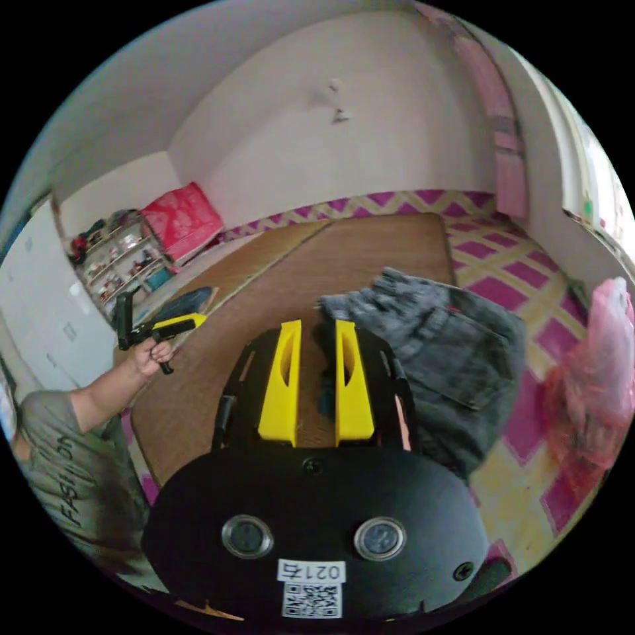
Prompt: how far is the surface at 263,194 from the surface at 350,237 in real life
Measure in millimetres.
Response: 1514 millimetres

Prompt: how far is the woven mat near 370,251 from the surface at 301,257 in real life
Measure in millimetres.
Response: 418 millimetres

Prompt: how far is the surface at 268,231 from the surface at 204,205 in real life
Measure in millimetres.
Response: 1366 millimetres

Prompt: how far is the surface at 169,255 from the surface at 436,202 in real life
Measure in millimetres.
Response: 3326 millimetres

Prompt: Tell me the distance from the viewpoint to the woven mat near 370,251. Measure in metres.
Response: 0.920 metres

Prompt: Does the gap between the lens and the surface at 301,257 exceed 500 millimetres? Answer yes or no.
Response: Yes

